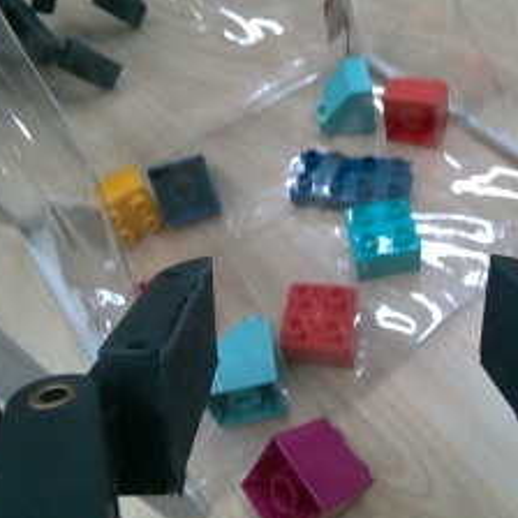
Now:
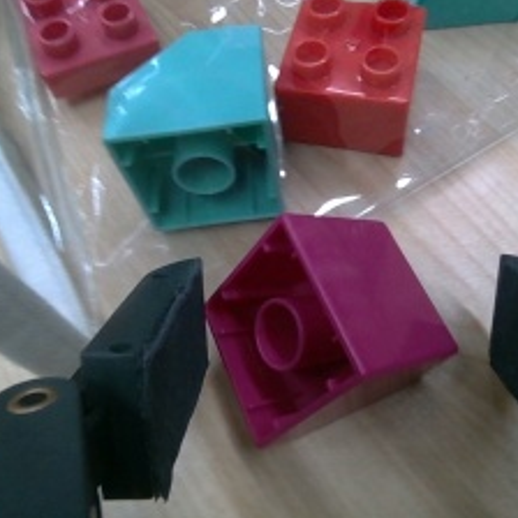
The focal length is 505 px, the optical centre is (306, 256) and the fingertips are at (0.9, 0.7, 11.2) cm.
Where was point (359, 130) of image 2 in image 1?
[328, 360]
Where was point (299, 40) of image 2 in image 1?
[289, 316]
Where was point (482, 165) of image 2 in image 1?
[400, 370]
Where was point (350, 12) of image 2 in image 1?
[316, 296]
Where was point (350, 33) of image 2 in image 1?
[316, 310]
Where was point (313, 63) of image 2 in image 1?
[297, 331]
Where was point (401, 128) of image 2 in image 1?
[350, 358]
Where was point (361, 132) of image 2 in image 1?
[329, 360]
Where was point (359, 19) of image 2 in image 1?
[321, 301]
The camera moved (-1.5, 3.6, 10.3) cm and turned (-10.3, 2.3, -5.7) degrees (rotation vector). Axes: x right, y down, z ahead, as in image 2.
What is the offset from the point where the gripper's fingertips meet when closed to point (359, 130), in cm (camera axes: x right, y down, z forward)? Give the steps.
Same point in image 1: (328, 360)
Lens distortion: small
Without the rotation = (328, 360) rotated by (10.3, -2.3, 5.7) degrees = (302, 269)
Parallax in y = 269 - 130 = 139 px
Pixels from centre = 269 - 256 = 13 px
Depth = (focal length * move down - pixels from centre * move ahead) / parallax = (505 * 3.6 - 13 * 10.3) / 139 = (1818 - 133.9) / 139 = 1684.1 / 139 = 12.1 cm
Right of the camera = (x - centre x) * depth / focal length = (359 - 306) * 12.1 / 505 = 1.3 cm
Down from the camera = (y - centre y) * depth / focal length = (130 - 256) * 12.1 / 505 = -3.0 cm
Offset = (right, down, depth) - fingertips = (1.3, -3.0, 12.1) - (0.9, 0.7, 11.2) = (0.4, -3.7, 0.9) cm
Between the fingers? no
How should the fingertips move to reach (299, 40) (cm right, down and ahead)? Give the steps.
Same point in image 1: (289, 316)
Lens distortion: small
Without the rotation = (289, 316) rotated by (10.3, -2.3, 5.7) degrees = (267, 222)
Parallax in y = 222 - 40 = 182 px
Pixels from centre = 222 - 256 = -34 px
Depth = (focal length * move down - pixels from centre * move ahead) / parallax = (505 * 3.6 - (-34) * 10.3) / 182 = (1818 - (-350.2)) / 182 = 2168.2 / 182 = 11.9 cm
Right of the camera = (x - centre x) * depth / focal length = (299 - 306) * 11.9 / 505 = -0.2 cm
Down from the camera = (y - centre y) * depth / focal length = (40 - 256) * 11.9 / 505 = -5.1 cm
Offset = (right, down, depth) - fingertips = (-0.2, -5.1, 11.9) - (0.9, 0.7, 11.2) = (-1.1, -5.8, 0.7) cm
Between the fingers? no
